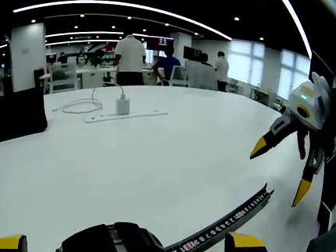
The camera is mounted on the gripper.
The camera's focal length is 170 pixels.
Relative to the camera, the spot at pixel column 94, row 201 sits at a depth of 197 mm.
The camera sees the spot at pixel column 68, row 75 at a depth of 2418 mm.
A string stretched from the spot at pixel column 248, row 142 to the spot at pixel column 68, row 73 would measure 2886 mm.
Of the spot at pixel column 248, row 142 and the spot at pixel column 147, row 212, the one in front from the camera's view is the spot at pixel column 147, row 212.
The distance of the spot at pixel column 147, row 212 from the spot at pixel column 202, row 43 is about 7729 mm.
